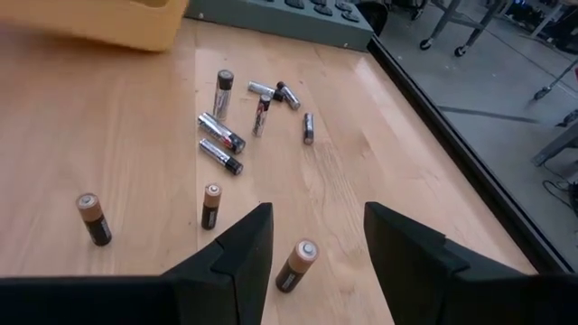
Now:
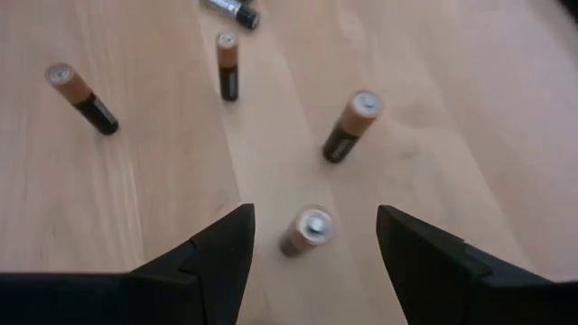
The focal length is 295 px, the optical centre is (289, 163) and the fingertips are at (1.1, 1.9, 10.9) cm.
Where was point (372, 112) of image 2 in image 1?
[311, 256]
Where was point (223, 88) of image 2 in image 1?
[204, 220]
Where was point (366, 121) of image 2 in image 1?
[307, 263]
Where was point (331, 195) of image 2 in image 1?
[277, 322]
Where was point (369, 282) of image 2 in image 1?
out of view
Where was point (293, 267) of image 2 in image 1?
out of view
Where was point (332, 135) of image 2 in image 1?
[283, 270]
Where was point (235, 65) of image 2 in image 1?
[216, 206]
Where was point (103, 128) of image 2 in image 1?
[99, 241]
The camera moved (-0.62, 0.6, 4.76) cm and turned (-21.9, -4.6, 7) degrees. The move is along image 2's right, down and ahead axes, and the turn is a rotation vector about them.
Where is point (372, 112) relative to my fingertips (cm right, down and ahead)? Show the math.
Same point in image 1: (311, 256)
Lens distortion: small
Without the rotation = (311, 256) rotated by (21.9, 4.6, -7) degrees = (338, 136)
Disparity in x = 338 − 372 = -34 px
Pixels from centre = 338 − 289 = 49 px
Depth = (focal length × move right − pixels from centre × move ahead) / disparity = (295 × (-0.62) − 49 × 4.76) / (-34) = (-182.9 − 233.24) / (-34) = -416.14 / (-34) = 12.2 cm
Right of the camera = (x − centre x) × depth / focal length = (372 − 289) × 12.2 / 295 = 3.4 cm
Down from the camera = (y − centre y) × depth / focal length = (112 − 163) × 12.2 / 295 = -2.1 cm
From the fingertips = (right, down, depth) − fingertips = (3.4, -2.1, 12.2) − (1.1, 1.9, 10.9) = (2.3, -4.0, 1.3) cm
Would closing now pinch that exact spot? no
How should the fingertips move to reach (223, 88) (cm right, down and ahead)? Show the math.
Same point in image 1: (204, 220)
Lens distortion: small
Without the rotation = (204, 220) rotated by (21.9, 4.6, -7) degrees = (230, 114)
Disparity in y = 114 − 88 = 26 px
Pixels from centre = 114 − 163 = -49 px
Depth = (focal length × move down − pixels from centre × move ahead) / disparity = (295 × 0.6 − (-49) × 4.76) / 26 = (177 − (-233.24)) / 26 = 410.24 / 26 = 15.8 cm
Right of the camera = (x − centre x) × depth / focal length = (223 − 289) × 15.8 / 295 = -3.5 cm
Down from the camera = (y − centre y) × depth / focal length = (88 − 163) × 15.8 / 295 = -4.0 cm
From the fingertips = (right, down, depth) − fingertips = (-3.5, -4.0, 15.8) − (1.1, 1.9, 10.9) = (-4.6, -5.9, 4.9) cm
Would closing now pinch that exact spot? no
